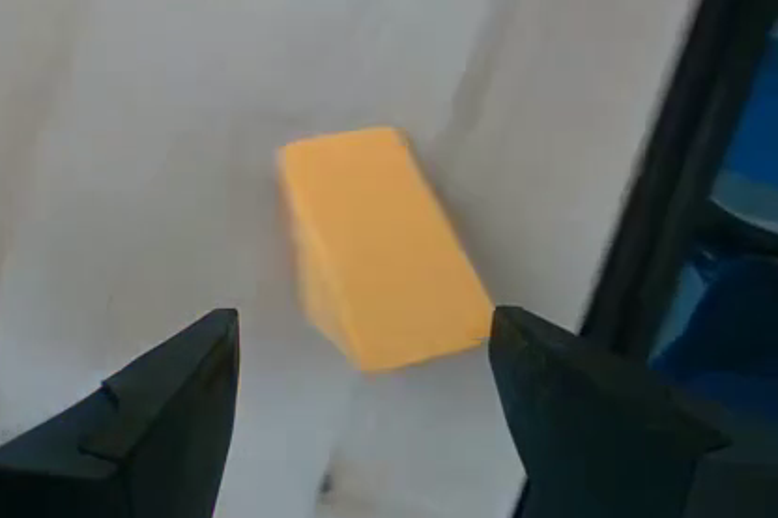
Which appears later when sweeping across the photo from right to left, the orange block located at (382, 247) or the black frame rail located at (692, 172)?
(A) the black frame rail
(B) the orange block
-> (B)
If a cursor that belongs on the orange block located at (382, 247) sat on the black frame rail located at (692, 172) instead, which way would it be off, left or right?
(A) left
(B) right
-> (B)
